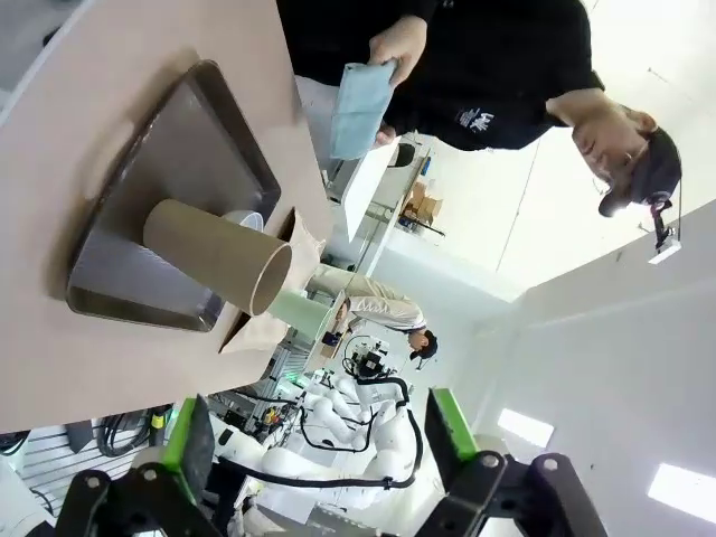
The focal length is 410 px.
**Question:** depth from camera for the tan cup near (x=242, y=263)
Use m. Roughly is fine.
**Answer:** 0.38 metres

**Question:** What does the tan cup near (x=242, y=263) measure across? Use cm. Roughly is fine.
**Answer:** 7 centimetres

